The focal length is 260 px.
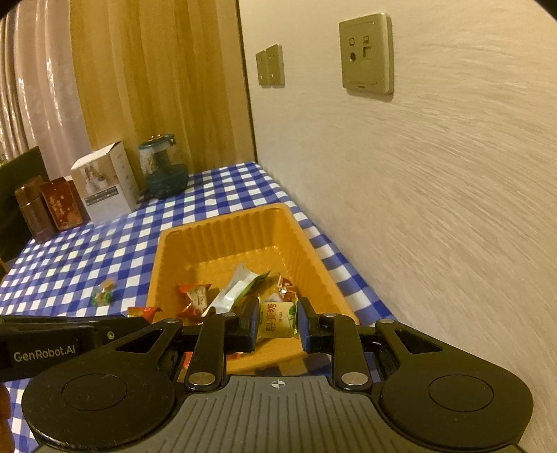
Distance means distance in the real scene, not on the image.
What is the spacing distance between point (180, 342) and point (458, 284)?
22.5cm

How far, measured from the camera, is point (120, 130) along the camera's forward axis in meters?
0.623

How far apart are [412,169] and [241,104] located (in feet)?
2.140

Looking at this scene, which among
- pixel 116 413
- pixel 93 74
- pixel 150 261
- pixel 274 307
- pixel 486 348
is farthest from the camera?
pixel 93 74

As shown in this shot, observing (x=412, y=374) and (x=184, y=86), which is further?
(x=184, y=86)

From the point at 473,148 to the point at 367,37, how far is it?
0.155 metres

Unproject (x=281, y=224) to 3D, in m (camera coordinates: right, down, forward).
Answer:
(0.006, -0.026, 0.422)

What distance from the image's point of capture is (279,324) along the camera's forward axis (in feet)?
0.421

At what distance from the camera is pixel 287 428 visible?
0.138 ft

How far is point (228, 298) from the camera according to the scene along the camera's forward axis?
325 millimetres

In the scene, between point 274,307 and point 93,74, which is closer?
point 274,307

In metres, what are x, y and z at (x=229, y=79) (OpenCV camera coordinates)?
(-0.143, -0.479, 0.657)

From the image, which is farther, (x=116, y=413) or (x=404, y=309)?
(x=404, y=309)

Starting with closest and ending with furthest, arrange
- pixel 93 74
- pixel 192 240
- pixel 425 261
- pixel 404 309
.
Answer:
pixel 425 261
pixel 404 309
pixel 192 240
pixel 93 74

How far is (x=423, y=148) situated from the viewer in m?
0.194

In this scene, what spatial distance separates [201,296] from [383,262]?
0.788 feet

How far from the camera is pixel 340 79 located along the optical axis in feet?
0.896

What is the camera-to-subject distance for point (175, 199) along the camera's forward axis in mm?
667

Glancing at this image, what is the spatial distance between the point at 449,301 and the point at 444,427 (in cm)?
21.4

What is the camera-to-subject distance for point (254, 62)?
0.565 meters

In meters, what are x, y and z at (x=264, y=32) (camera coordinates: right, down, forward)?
(-0.029, -0.461, 0.441)

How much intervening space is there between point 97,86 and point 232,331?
81.8 cm

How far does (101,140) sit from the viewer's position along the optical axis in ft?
2.012
